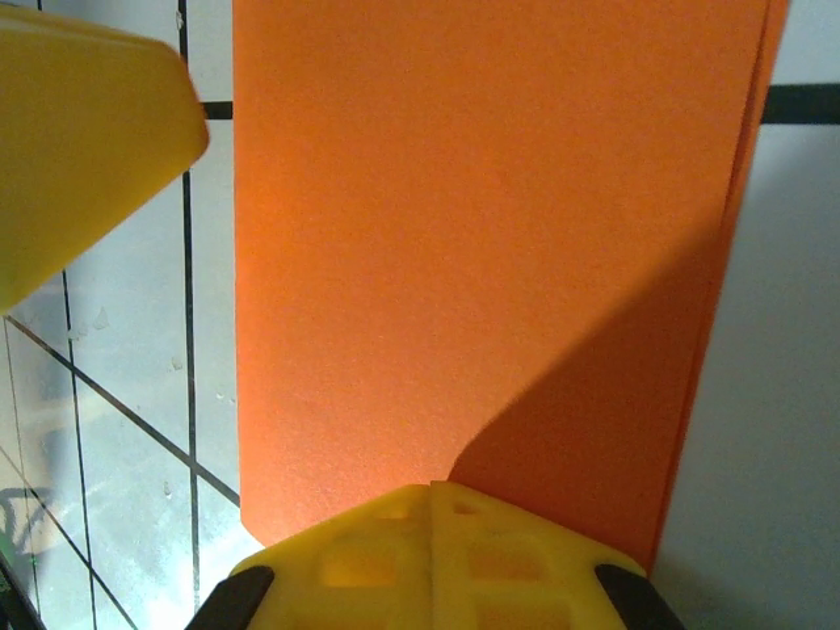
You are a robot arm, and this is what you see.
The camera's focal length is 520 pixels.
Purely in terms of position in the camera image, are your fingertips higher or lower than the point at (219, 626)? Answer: Higher
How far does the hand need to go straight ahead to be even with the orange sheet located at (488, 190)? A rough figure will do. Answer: 0.01 meters
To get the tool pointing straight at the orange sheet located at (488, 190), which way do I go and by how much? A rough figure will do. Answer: Right by 0.01 meters; up by 0.05 meters
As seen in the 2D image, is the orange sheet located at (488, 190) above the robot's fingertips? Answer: Yes
